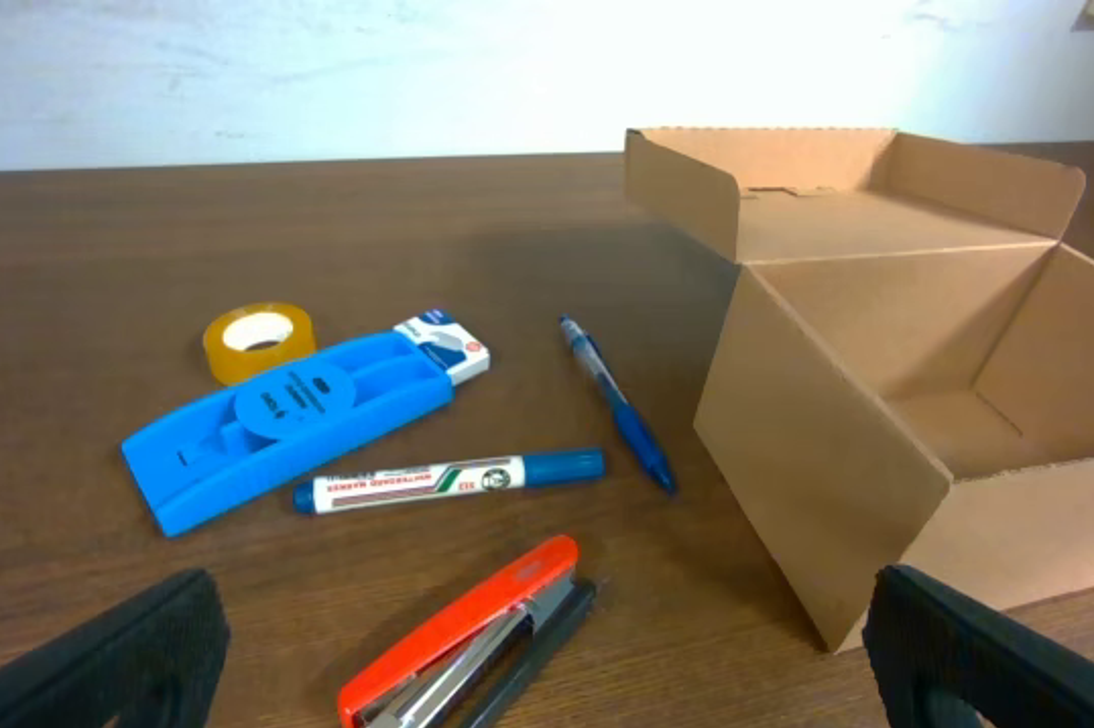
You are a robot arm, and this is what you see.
Q1. If the arm picks up objects in order from the left of the image to the right, which does it grab first, the blue plastic moulding or the blue cap at (x=568, y=466)?
(A) the blue plastic moulding
(B) the blue cap
A1. A

Q2. On a centred gripper, which side is a bumper pad against the blue plastic moulding least needed, right or left?
(A) right
(B) left
A2. A

